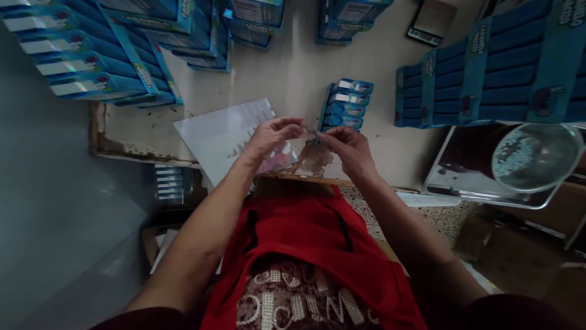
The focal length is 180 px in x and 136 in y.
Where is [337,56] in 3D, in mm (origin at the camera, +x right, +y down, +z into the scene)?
(115, -377, 425)

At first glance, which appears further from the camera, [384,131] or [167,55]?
[384,131]

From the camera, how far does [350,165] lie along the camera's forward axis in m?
0.305

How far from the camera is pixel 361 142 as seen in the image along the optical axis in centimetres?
31.0

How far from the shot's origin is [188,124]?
485 millimetres

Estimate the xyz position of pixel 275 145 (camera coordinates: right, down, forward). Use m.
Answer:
(-0.034, -0.052, 0.360)

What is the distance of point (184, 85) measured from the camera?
437mm

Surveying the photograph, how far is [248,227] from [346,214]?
0.994 ft

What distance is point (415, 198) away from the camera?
4.234 feet

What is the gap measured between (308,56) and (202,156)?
45.1 centimetres

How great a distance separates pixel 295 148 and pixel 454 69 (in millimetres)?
427

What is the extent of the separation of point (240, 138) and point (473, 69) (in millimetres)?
519

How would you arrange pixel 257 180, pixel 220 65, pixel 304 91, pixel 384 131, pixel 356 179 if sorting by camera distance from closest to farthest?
pixel 356 179 < pixel 220 65 < pixel 304 91 < pixel 384 131 < pixel 257 180

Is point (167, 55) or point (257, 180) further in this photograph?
point (257, 180)

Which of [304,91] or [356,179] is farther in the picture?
[304,91]

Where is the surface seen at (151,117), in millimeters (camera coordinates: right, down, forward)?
(-363, -163, 476)

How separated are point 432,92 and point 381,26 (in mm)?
271

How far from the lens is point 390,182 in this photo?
607 mm

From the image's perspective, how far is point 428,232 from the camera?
0.305m

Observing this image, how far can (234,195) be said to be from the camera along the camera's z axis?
13.95 inches

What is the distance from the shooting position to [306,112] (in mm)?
485

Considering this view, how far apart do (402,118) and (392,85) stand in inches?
4.97

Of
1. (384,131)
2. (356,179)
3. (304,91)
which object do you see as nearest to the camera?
(356,179)
